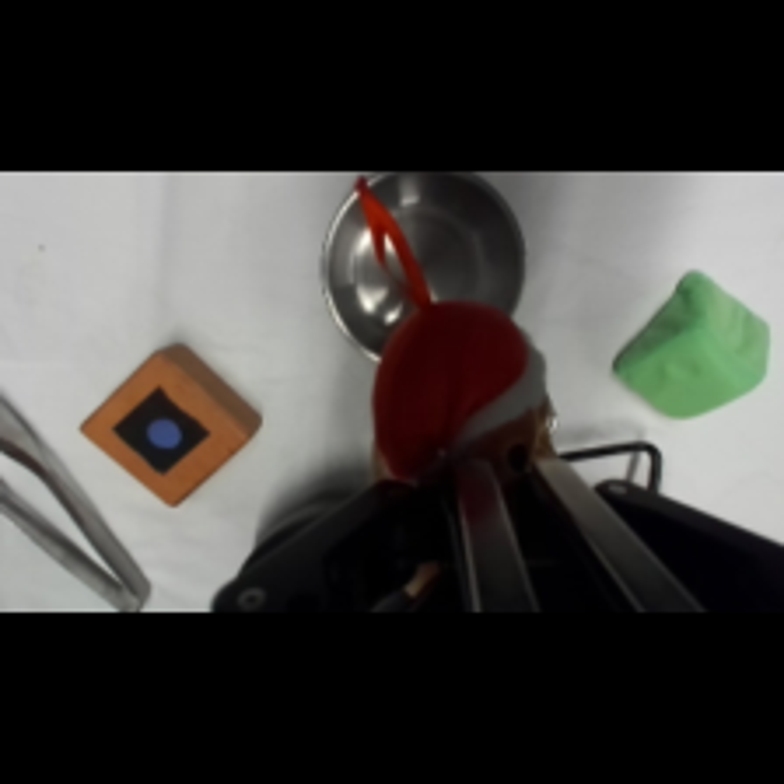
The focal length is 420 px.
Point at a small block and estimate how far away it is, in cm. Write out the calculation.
Position in the image: (173, 421)
Endpoints: (126, 471), (218, 380)
Size in pixels = √((218 - 126)² + (471 - 380)²) = 129 px
True size ≈ 9.4 cm
Depth = focal length · true size / size in pixels = 420 · 9.4 / 129 = 30.6 cm
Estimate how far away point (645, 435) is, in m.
0.367
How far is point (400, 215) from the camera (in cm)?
29.8
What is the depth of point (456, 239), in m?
0.304
